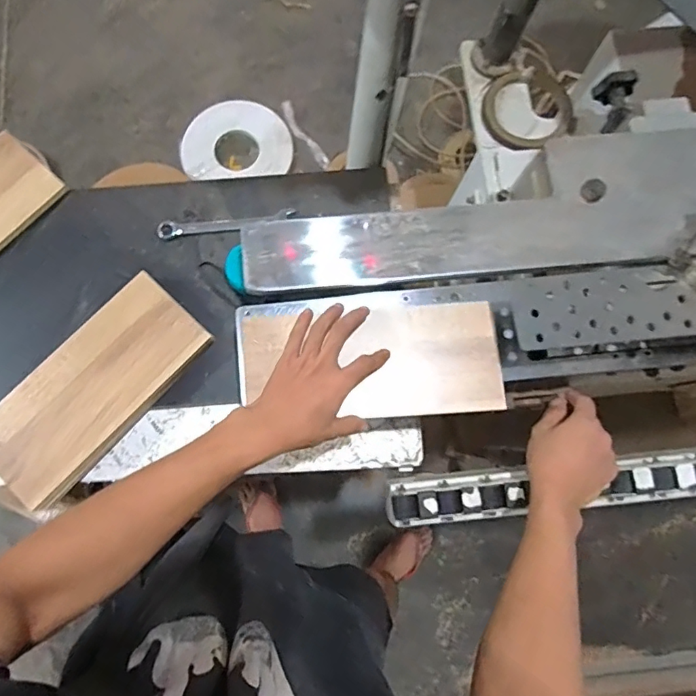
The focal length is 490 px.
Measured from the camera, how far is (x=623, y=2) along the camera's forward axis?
1.781m

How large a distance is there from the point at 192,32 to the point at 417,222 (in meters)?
1.717

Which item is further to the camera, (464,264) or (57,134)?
(57,134)

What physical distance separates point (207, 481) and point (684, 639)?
1.557m

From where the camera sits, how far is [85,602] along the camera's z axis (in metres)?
0.388

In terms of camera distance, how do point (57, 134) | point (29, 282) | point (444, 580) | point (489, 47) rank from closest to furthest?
point (29, 282) → point (489, 47) → point (444, 580) → point (57, 134)

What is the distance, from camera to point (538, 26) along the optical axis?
6.337 feet

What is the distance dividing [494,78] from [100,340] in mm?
897

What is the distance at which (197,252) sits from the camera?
26.61 inches

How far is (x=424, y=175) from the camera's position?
1550 mm

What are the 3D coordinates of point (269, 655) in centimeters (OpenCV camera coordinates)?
(-6.0, 23.2, 36.8)

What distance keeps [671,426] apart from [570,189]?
115.3cm

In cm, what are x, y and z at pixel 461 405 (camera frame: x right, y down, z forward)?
(12.9, 6.7, 58.5)

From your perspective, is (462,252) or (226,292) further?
(226,292)

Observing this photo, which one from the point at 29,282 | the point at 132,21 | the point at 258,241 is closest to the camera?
the point at 258,241

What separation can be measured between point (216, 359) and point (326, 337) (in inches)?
7.54

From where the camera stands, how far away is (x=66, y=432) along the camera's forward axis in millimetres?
583

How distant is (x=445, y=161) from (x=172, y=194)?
115.7 centimetres

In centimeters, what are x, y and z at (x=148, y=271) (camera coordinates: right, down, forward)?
(-27.3, -10.3, 65.7)

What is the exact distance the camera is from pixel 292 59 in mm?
1837

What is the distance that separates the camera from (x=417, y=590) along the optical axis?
1393 millimetres

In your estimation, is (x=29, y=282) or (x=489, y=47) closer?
(x=29, y=282)

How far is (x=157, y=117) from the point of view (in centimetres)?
166.9
